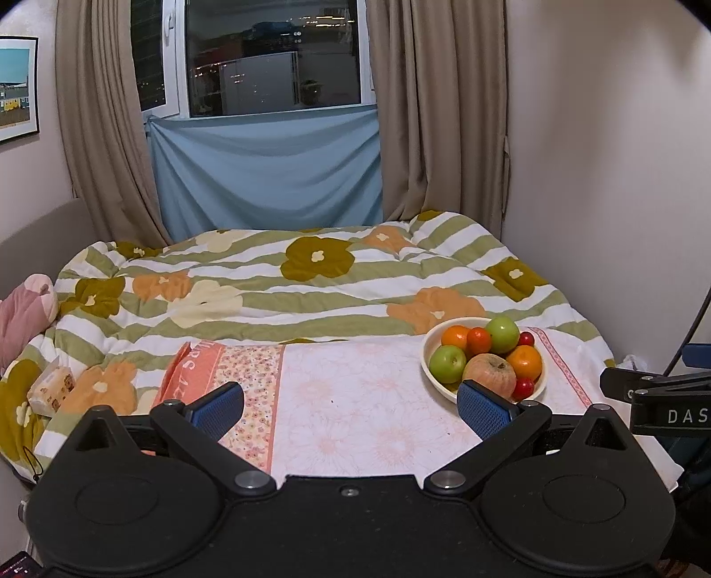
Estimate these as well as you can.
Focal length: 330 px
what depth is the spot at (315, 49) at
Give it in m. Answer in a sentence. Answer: The spot at (315, 49) is at a depth of 1.23 metres.
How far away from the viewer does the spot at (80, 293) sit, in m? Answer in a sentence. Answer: The camera is separated from the spot at (80, 293) by 0.92 metres.
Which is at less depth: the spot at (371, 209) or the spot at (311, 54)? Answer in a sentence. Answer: For the spot at (371, 209) versus the spot at (311, 54), closer to the camera is the spot at (311, 54).
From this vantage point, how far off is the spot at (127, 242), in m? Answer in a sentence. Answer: Looking through the camera, the spot at (127, 242) is about 1.30 metres away.
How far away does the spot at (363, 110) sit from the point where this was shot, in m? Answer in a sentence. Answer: From the viewpoint of this photo, the spot at (363, 110) is 1.39 metres away.
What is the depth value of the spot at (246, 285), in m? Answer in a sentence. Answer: The z-distance from the camera to the spot at (246, 285) is 1.05 metres.
